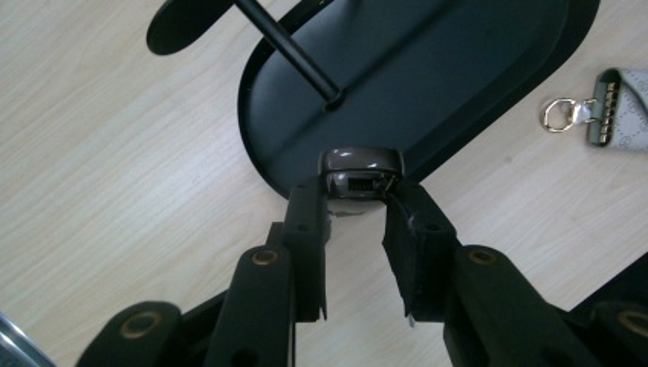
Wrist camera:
**How far would I have to move to get from the spot at pixel (x=92, y=280) to the spot at pixel (x=300, y=152) in a straight line, in cm?**
20.0

**Looking at this photo, is the spot at pixel (x=627, y=199) or the spot at pixel (x=249, y=63) farther from where the picture was taken?**
spot at pixel (x=627, y=199)

**Estimate the distance from the camera to the spot at pixel (x=532, y=72). (in cm)**
27.0

**What depth does the camera see the spot at pixel (x=567, y=262) at, in cm?**
29.5

**The spot at pixel (x=437, y=170) — depth, in cm?**
27.7

**What's the distance from my viewpoint to the spot at pixel (x=92, y=280), in cm?**
26.9

**What's the z-distance of the spot at pixel (x=300, y=152) from the camera, in cm?**
26.7

**If I drew a straight line from the spot at pixel (x=627, y=199) to the spot at pixel (x=567, y=262), how long would it be, in cm?**
7.6

